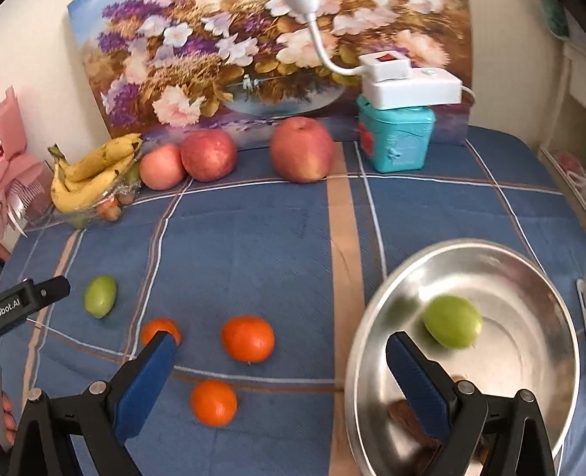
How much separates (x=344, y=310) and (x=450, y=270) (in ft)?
0.33

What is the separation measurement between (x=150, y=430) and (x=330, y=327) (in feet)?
0.61

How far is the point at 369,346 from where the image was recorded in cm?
16.0

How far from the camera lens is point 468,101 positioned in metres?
0.27

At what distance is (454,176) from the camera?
28.3cm

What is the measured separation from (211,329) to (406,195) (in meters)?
0.25

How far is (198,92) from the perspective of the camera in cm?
30.7

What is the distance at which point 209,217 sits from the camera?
28.7 cm

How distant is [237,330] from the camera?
0.17m

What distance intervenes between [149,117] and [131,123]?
0.04 meters

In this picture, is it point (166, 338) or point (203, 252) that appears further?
point (203, 252)

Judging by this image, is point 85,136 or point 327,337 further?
point 85,136

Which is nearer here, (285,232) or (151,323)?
(151,323)

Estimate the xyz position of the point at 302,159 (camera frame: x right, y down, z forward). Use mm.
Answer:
(11, -85, 269)

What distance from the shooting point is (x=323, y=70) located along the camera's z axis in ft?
0.93

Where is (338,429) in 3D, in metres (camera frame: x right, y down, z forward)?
(0.035, 0.136, 0.144)

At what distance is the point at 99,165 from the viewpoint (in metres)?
0.29

